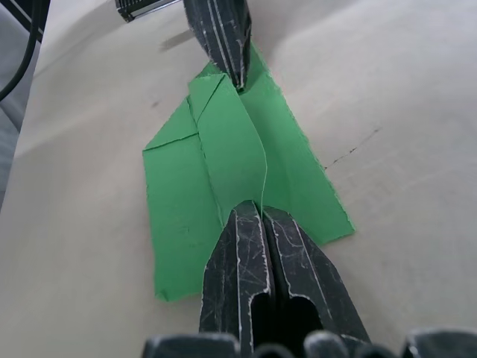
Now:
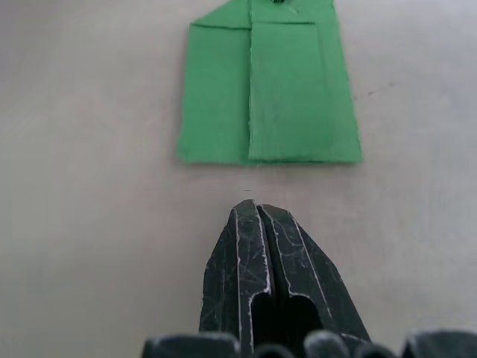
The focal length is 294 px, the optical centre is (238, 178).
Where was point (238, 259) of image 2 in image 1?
on the gripper
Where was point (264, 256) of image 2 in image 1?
on the gripper
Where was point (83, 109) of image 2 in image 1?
[70, 258]
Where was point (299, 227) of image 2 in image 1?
on the gripper
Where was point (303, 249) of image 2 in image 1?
on the gripper
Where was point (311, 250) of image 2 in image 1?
on the gripper
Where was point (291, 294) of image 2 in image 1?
on the gripper
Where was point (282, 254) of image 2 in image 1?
on the gripper
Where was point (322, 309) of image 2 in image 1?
on the gripper
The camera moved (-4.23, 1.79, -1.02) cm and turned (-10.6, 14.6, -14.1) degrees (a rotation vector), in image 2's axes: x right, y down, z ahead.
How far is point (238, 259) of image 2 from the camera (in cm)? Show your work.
In image 1: it moves with the camera, so can't triangulate
Depth by eye ≈ 6.2 cm
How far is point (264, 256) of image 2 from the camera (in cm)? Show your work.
In image 1: it moves with the camera, so can't triangulate
Depth by eye ≈ 6.5 cm
